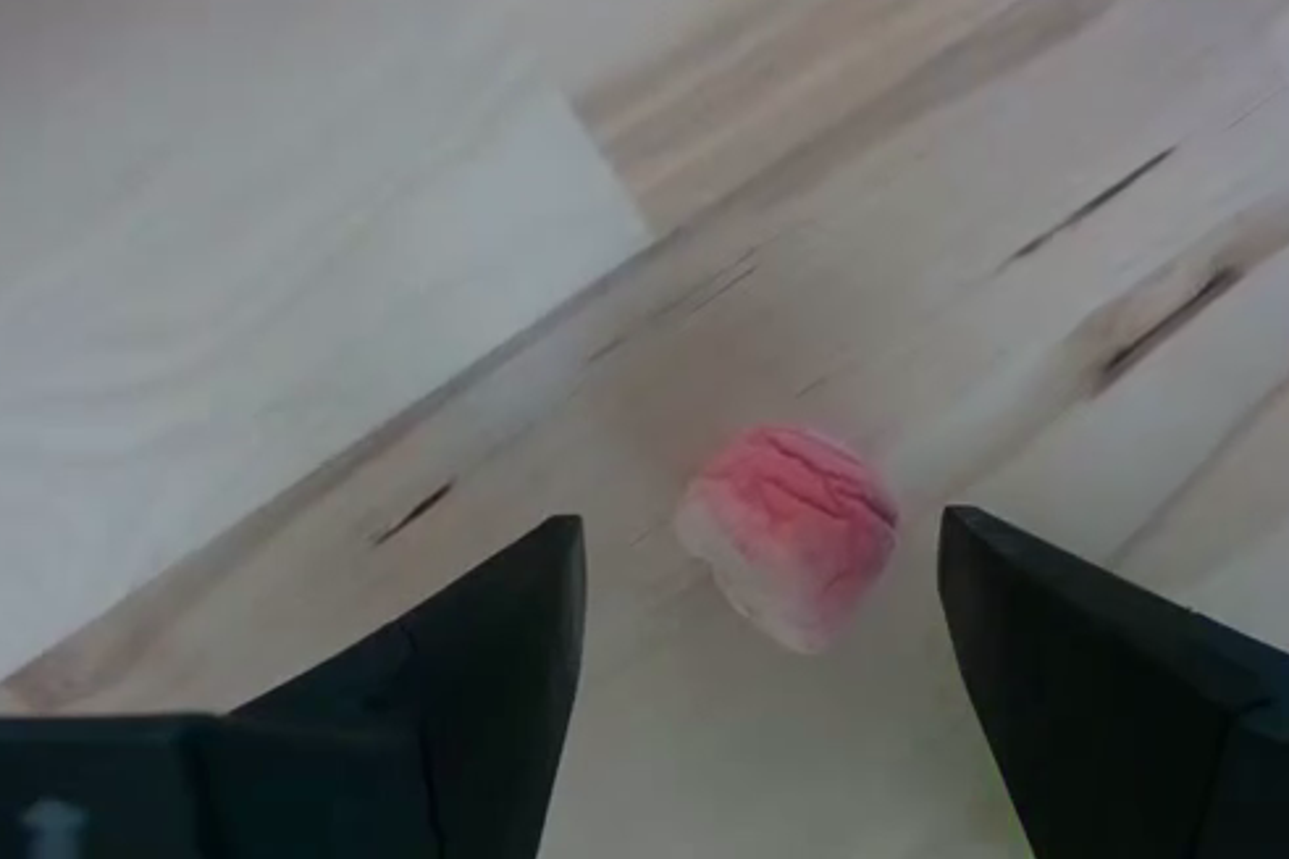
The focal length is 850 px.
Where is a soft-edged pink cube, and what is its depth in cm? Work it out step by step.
Pixel: (786, 518)
Endpoints: (714, 457), (866, 595)
Size in pixels = √((866 - 714)² + (595 - 457)²) = 205 px
Real size ≈ 2.7 cm
Depth = focal length · real size / size in pixels = 850 · 2.7 / 205 = 11.2 cm
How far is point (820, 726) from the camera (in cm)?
12.3
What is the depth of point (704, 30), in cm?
11.7
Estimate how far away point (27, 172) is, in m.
0.114
